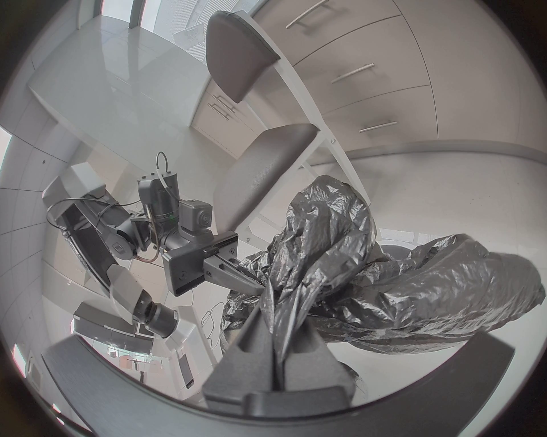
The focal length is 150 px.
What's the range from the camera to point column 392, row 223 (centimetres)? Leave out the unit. 45.3
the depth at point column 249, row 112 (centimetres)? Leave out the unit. 62.6
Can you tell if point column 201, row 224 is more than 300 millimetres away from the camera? No
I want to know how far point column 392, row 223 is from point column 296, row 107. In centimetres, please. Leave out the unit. 59.6
